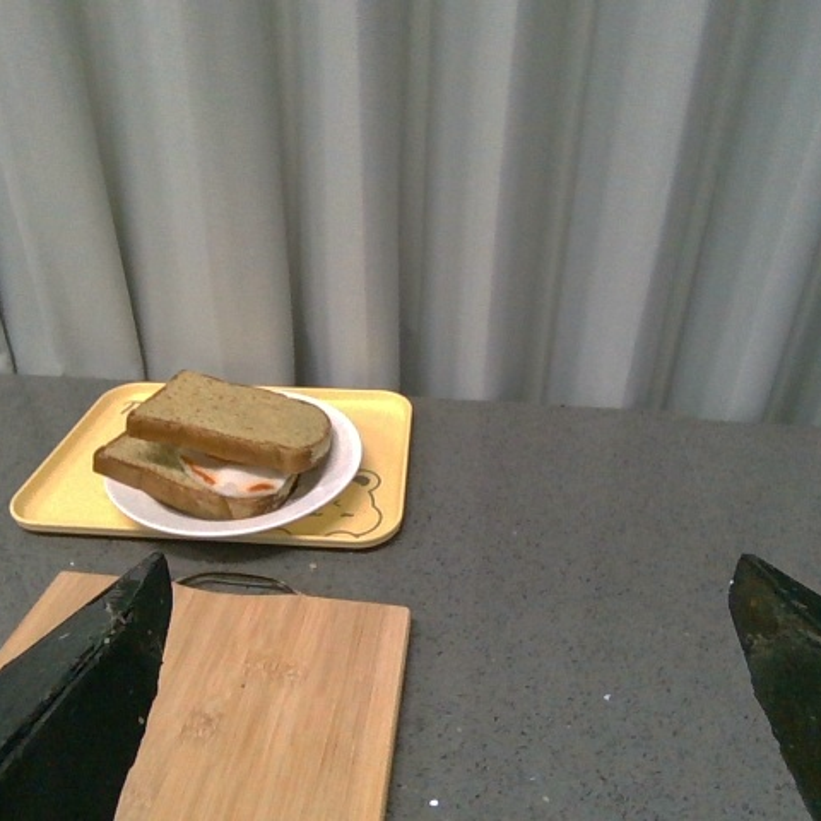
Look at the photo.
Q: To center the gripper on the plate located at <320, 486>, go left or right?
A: Left.
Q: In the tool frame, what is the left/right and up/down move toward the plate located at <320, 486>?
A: Left: 56 millimeters, down: 243 millimeters.
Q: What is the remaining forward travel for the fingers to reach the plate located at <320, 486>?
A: About 360 millimeters.
